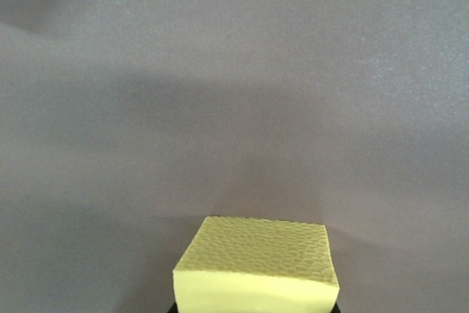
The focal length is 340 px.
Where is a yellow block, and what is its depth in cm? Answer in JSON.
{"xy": [255, 280], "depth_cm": 11.4}
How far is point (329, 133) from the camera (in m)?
0.162
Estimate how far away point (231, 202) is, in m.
0.172
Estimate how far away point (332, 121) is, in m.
0.161
